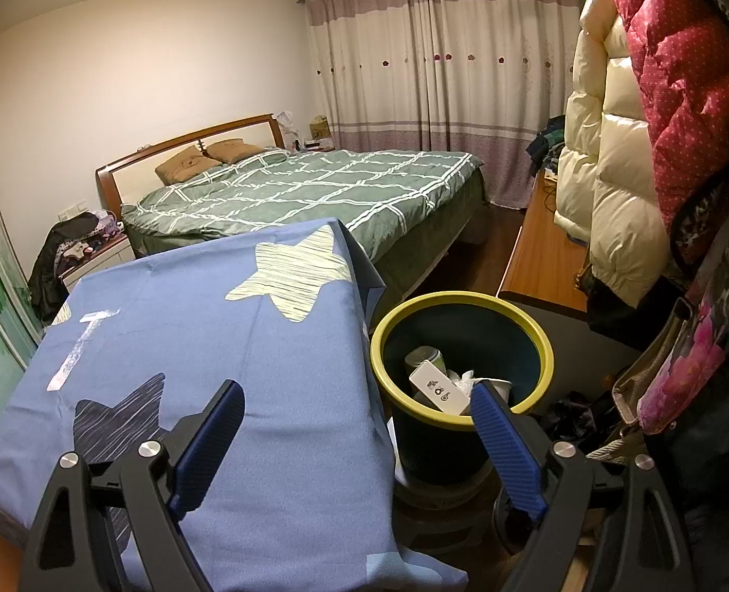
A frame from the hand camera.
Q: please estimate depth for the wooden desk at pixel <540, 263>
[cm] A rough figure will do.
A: I'd say 75 cm.
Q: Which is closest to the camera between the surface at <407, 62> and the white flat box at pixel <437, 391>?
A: The white flat box at pixel <437, 391> is closer.
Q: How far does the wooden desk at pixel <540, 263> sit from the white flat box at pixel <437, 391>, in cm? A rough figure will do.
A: My estimate is 61 cm.
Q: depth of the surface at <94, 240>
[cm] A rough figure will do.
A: I'd say 155 cm.
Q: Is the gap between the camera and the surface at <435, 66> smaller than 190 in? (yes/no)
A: Yes.
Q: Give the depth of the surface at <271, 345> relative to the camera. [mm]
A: That's 331 mm.
